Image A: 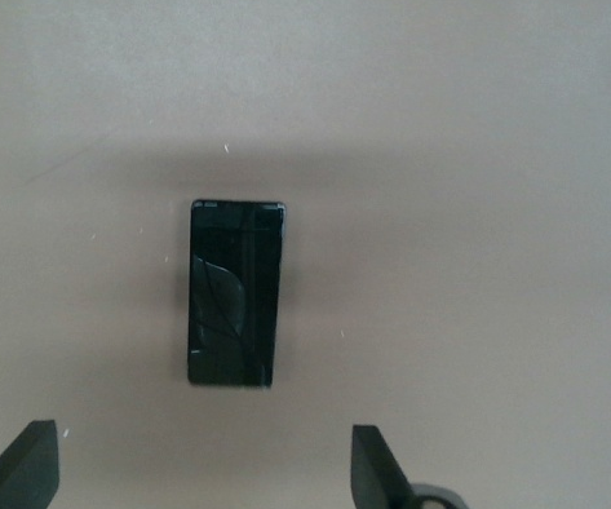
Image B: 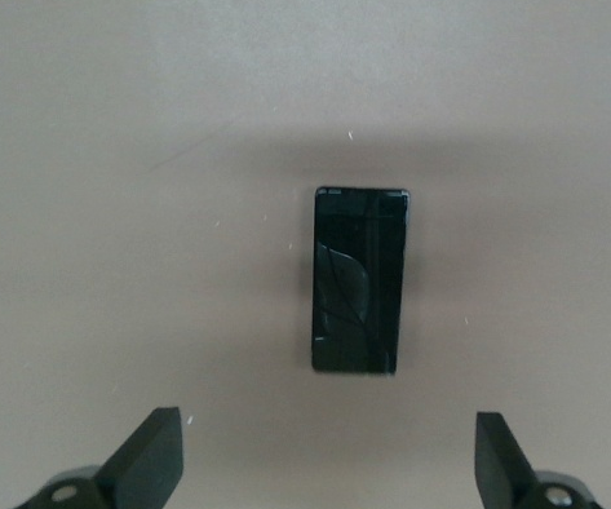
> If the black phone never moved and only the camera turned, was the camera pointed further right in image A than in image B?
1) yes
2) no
1) yes
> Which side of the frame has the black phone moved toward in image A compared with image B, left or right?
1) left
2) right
1) left
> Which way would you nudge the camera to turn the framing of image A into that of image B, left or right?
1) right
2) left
2) left
